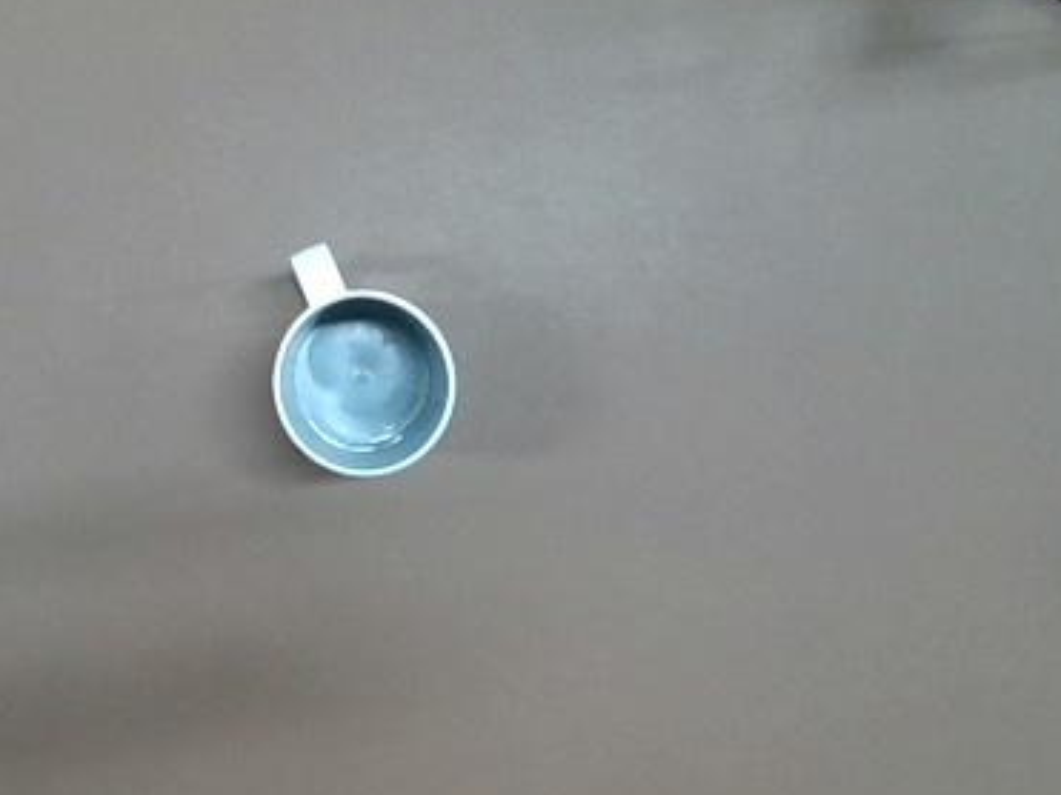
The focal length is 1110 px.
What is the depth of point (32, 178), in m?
0.571
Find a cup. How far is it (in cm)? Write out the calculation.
Location: (364, 376)
Edges: (349, 476), (379, 293)
Span in the image = sqrt((379 - 349)**2 + (476 - 293)**2) = 185 px
Actual span ~ 9.3 cm
Depth = focal length * actual span / span in the image = 1110 * 9.3 / 185 = 55.8 cm
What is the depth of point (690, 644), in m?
0.614
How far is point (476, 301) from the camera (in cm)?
58.2
